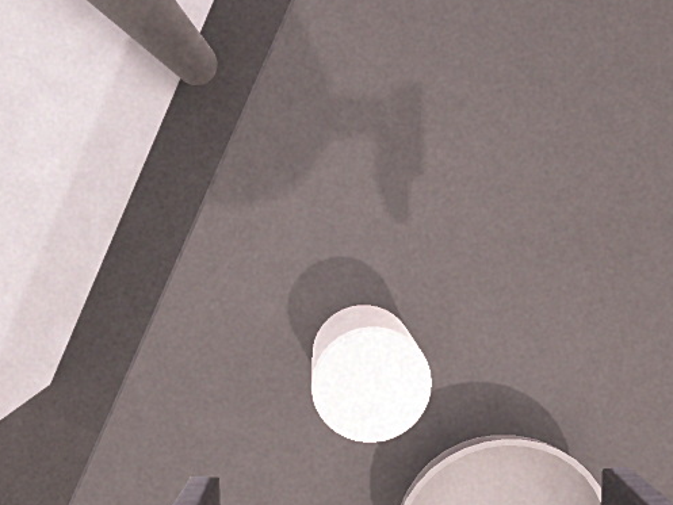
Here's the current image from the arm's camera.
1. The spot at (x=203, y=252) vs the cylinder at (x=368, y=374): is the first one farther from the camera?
Yes.
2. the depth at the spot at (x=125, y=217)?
1.048 metres.
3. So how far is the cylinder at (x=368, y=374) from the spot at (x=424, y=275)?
0.062 metres.
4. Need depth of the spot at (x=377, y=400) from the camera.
0.201 metres.
